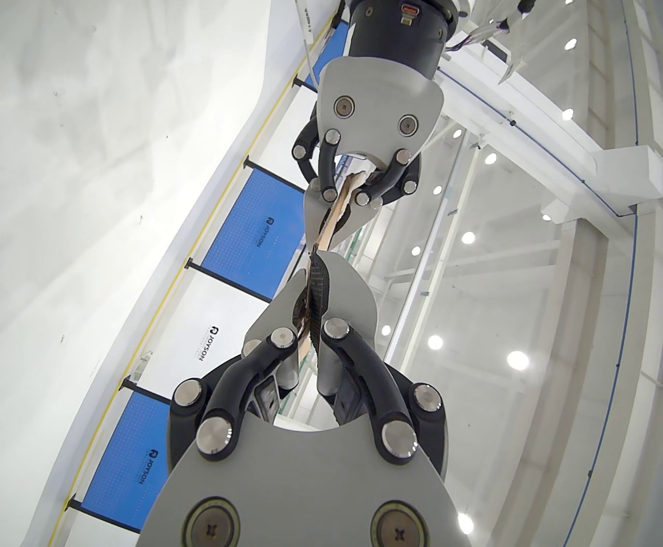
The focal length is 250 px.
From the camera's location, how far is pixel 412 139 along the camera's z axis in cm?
16.6

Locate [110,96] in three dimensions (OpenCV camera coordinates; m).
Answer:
(-0.168, -0.143, 0.192)

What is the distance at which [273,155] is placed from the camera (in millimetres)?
3039

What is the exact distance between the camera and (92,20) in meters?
0.145

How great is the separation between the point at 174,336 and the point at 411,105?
321.2 centimetres

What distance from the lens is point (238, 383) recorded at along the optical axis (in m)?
0.072

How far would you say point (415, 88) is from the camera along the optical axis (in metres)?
0.153

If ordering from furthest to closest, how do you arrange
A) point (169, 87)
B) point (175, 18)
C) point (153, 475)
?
1. point (153, 475)
2. point (169, 87)
3. point (175, 18)

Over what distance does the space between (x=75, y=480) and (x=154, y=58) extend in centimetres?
398.9

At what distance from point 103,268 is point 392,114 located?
354 mm

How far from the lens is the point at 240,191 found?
3004 millimetres

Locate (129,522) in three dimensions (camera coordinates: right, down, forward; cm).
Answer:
(-197.2, 272.3, 240.8)

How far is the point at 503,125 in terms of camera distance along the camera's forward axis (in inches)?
115.81

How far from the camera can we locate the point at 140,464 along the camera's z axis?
252.4 centimetres

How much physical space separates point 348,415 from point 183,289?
3148 mm

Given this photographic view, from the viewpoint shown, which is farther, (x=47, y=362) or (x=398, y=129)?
(x=47, y=362)

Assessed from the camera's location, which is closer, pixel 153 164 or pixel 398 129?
pixel 398 129

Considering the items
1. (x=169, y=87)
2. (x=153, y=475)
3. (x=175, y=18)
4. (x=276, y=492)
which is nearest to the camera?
(x=276, y=492)

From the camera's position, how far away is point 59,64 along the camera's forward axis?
14.2 cm

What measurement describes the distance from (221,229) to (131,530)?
11.173 feet

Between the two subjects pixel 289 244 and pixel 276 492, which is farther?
pixel 289 244

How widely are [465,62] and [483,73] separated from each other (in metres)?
0.256

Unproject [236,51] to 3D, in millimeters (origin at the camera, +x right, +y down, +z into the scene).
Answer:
(-108, -303, 327)
